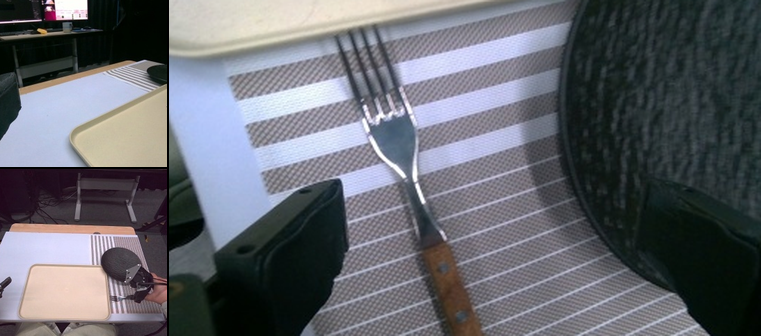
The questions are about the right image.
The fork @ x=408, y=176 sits 15.9 centimeters from the camera.
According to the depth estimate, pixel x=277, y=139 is 14.8 centimeters from the camera.
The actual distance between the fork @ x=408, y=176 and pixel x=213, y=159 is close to 8.8 centimeters.
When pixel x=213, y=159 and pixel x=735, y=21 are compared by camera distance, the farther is pixel x=735, y=21.
